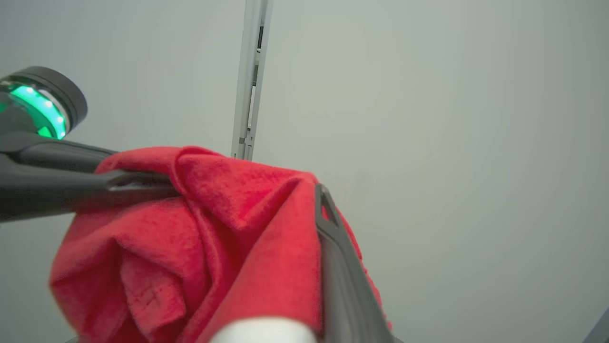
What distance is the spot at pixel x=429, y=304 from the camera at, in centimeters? 53.1
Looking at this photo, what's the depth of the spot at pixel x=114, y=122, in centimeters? 51.5
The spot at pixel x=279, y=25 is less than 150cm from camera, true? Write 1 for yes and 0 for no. 1
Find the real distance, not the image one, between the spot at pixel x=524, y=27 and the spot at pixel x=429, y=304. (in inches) 22.9
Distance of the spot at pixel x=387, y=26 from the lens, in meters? 0.484
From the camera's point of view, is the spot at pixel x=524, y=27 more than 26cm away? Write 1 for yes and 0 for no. 1
